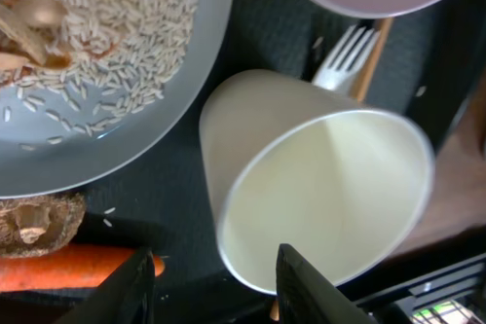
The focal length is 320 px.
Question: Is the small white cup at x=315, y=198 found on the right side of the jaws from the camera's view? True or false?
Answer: True

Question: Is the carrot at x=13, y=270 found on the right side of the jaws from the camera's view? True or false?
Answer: False

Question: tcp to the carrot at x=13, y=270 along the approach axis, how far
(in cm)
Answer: Roughly 4.3 cm

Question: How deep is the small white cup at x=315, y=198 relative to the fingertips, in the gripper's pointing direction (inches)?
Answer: Roughly 2.0 in

